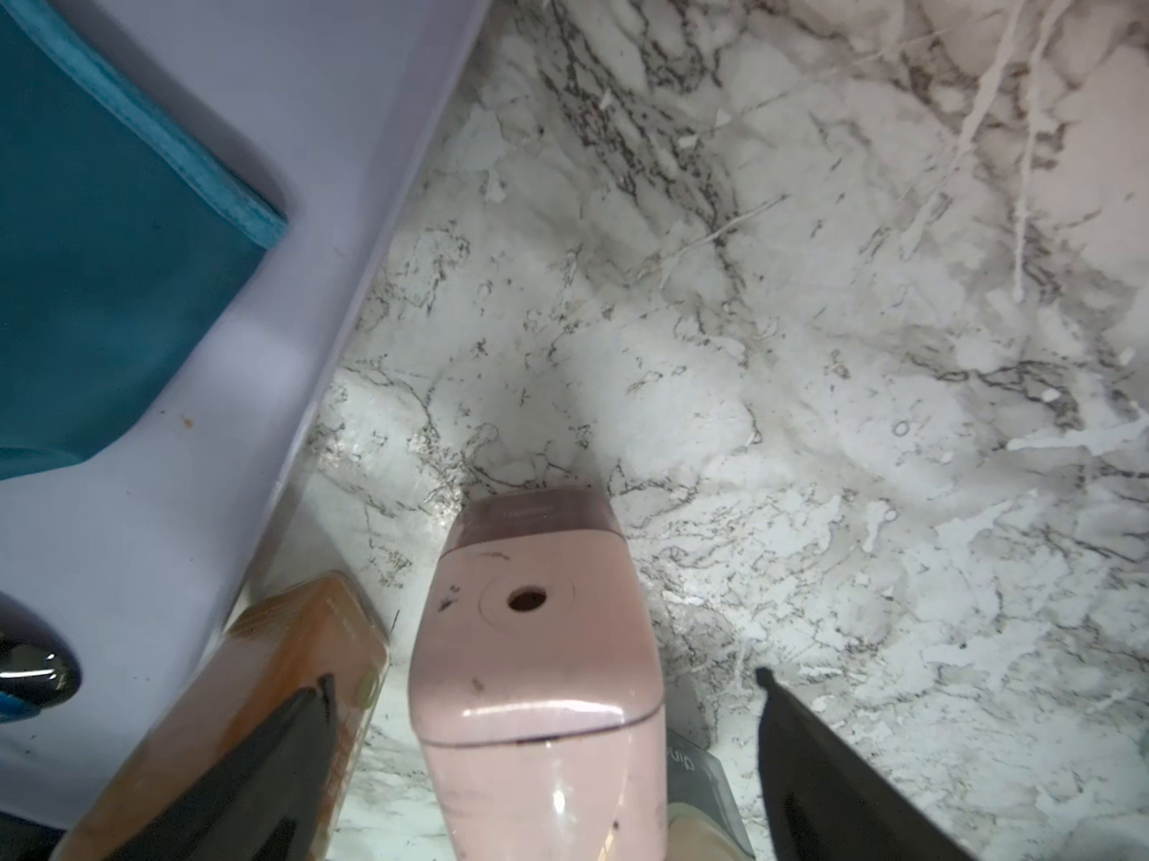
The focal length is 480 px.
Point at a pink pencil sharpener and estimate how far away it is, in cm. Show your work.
Pixel: (533, 686)
Edges: (409, 678), (660, 674)
Span in pixels = sqrt((660 - 409)^2 + (678 - 674)^2) = 251 px
True span ≈ 5.1 cm
Depth = focal length * true span / span in pixels = 480 * 5.1 / 251 = 9.8 cm
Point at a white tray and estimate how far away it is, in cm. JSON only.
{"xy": [309, 87], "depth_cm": 12.4}
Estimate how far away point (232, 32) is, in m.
0.12
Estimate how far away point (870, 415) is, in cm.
15.8
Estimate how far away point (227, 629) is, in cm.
17.8
